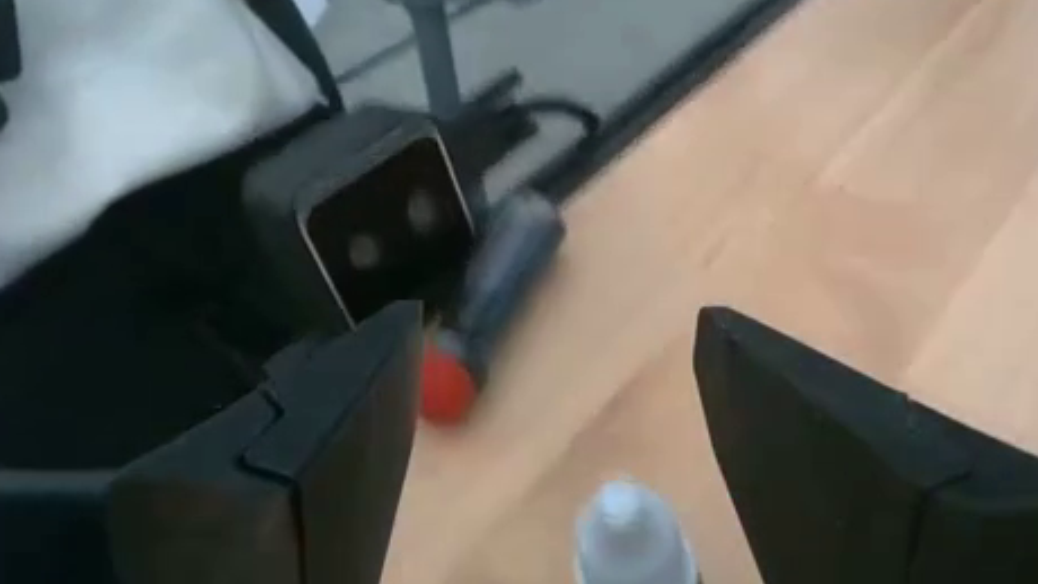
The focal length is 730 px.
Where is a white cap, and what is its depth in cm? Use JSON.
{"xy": [632, 551], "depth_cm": 10.1}
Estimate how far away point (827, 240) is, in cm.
18.8
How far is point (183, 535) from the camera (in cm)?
4.3
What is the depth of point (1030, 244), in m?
0.17
